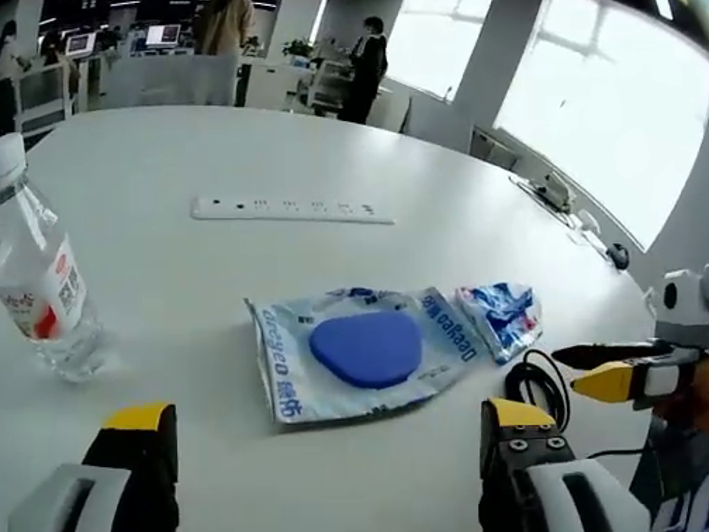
Which one is closer up, point (477, 214) or point (241, 467)? Point (241, 467).
Point (531, 269) is how far from the camera in centimeters? Spell it out. Fifty-three centimetres.
How far do you reckon point (241, 467) is from point (158, 158) in centimeters? Spell it out. Forty-eight centimetres.
depth of point (393, 78)
(Unit: centimeters) Spell it out. Three hundred fifty-three centimetres.
